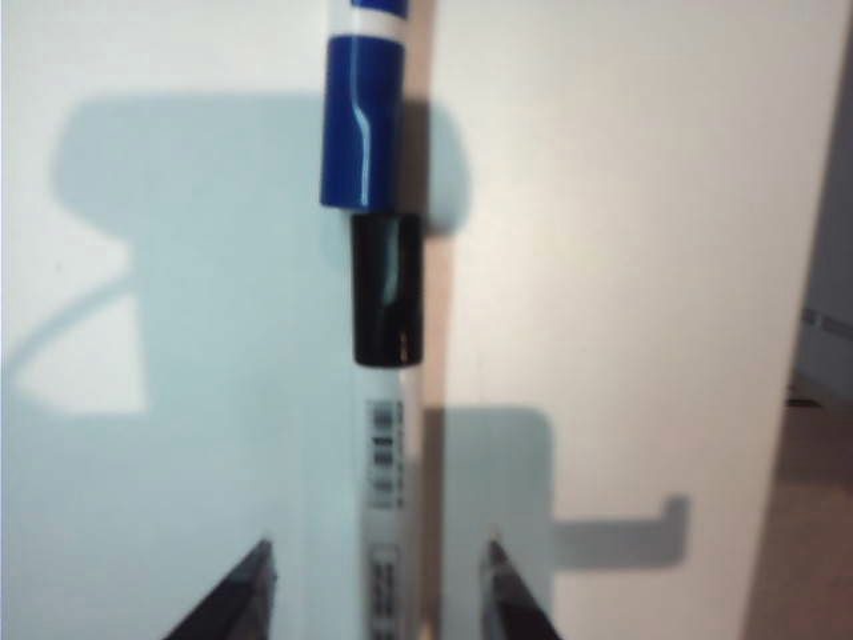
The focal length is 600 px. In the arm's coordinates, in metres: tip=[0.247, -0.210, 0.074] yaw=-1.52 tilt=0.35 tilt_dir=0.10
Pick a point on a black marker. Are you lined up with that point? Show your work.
Black marker: at (384, 507)
Where the gripper would land: (396, 476)
Gap right in the picture ≈ -0.002 m
Gap up in the picture ≈ -0.008 m
Picture right, in the arm's axes = (cos(yaw), sin(yaw)) = (cos(-1.52), sin(-1.52)) = (0.051, -0.999)
Picture up, in the arm's axes = (-sin(yaw), cos(yaw)) = (0.999, 0.051)
Move = gap right · picture right + gap up · picture up = -0.002 · (0.051, -0.999) + (-0.008) · (0.999, 0.051) = (-0.008, 0.002) m
New position = tip + move = (0.247, -0.210) + (-0.008, 0.002) = (0.239, -0.208) m
Length of the move = √((-0.008)² + 0.002²) = 0.008 m
Lined up (within 0.02 m)? 0.008 < 0.02, so yes
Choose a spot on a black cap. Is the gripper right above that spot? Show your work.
Black cap: at (387, 291)
Where the gripper would land: (396, 476)
Gap right in the picture ≈ -0.002 m
Gap up in the picture ≈ 0.039 m
Picture right, in the arm's axes = (cos(yaw), sin(yaw)) = (cos(-1.52), sin(-1.52)) = (0.051, -0.999)
Picture up, in the arm's axes = (-sin(yaw), cos(yaw)) = (0.999, 0.051)
Move = gap right · picture right + gap up · picture up = -0.002 · (0.051, -0.999) + 0.039 · (0.999, 0.051) = (0.039, 0.004) m
New position = tip + move = (0.247, -0.210) + (0.039, 0.004) = (0.286, -0.206) m
Length of the move = √(0.039² + 0.004²) = 0.039 m
Lined up (within 0.02 m)? 0.039 ≥ 0.02, so no
